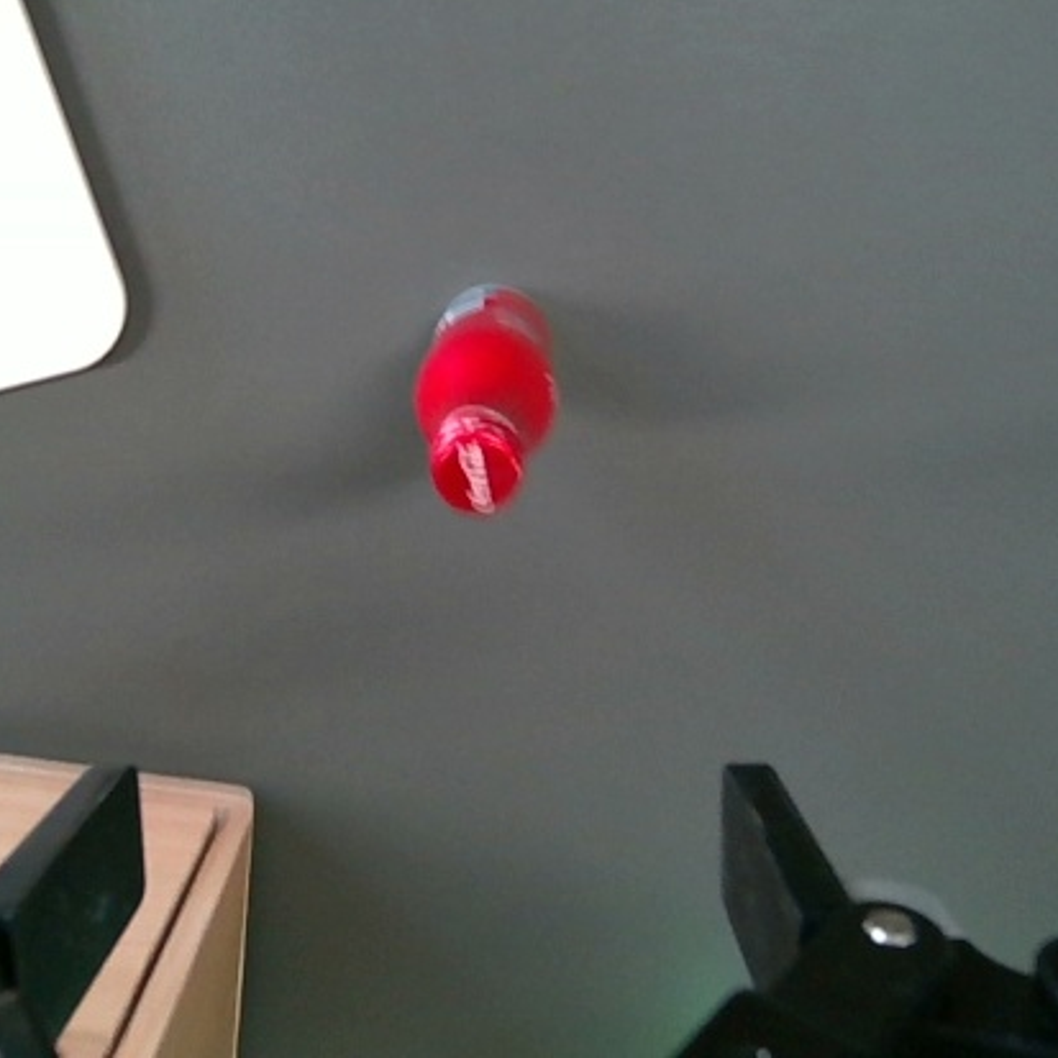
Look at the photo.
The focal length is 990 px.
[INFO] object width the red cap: 0.026 meters
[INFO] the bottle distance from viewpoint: 0.314 meters
